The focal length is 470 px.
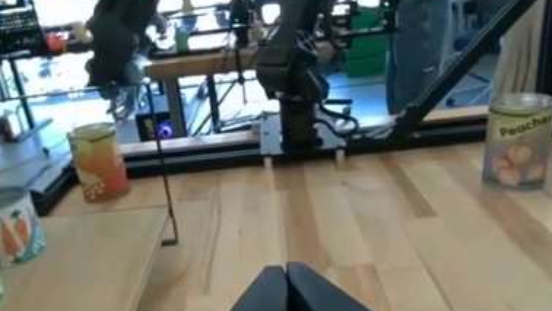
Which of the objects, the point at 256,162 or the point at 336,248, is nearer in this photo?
the point at 336,248

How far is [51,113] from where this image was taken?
3585 mm

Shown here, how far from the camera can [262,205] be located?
58.5 cm

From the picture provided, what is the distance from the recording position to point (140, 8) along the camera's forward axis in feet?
1.62

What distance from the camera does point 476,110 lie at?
31.57 inches

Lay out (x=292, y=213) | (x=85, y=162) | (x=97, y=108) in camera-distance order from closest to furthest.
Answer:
(x=292, y=213), (x=85, y=162), (x=97, y=108)

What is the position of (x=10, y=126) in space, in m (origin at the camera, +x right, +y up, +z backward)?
(-1.997, 0.222, -3.433)

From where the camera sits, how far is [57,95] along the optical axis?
11.355ft

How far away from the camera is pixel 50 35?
11.111ft

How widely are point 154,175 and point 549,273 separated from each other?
52.2 cm

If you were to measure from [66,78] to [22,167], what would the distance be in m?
0.80

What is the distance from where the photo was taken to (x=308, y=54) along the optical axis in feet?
2.26

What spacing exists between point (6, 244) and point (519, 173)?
540mm

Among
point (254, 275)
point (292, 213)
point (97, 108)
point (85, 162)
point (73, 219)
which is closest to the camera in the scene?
point (254, 275)

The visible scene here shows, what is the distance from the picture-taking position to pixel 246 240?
50.8cm

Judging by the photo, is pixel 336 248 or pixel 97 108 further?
pixel 97 108

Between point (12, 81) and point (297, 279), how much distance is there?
3.95m

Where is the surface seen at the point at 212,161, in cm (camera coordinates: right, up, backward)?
(-9.8, -1.0, -72.0)

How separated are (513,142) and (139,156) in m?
0.52

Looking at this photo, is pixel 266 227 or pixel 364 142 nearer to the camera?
pixel 266 227

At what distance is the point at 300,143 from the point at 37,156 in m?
3.04

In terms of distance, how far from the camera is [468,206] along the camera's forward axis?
54.0 cm

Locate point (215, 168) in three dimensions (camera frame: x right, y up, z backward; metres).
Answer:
(-0.094, -0.021, -0.721)
